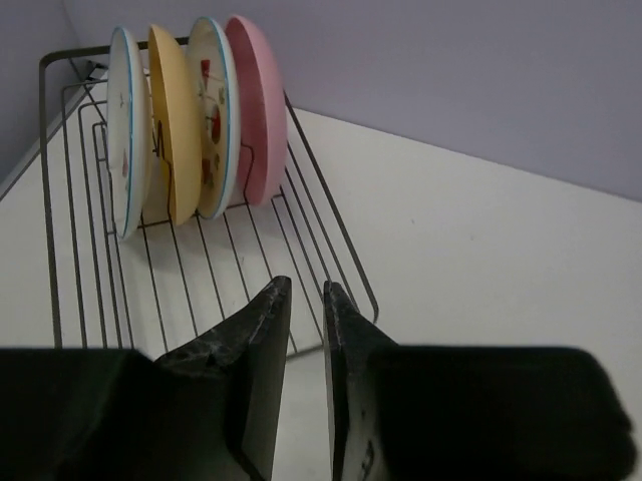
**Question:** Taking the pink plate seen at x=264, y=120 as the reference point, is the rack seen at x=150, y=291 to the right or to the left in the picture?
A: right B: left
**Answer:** B

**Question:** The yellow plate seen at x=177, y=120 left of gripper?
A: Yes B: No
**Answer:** A

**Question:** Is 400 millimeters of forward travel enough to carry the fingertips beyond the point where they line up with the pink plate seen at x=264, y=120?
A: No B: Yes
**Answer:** B

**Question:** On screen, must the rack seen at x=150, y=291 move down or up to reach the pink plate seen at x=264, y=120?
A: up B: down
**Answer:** A

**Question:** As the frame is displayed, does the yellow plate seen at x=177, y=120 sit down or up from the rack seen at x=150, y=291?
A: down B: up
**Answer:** B

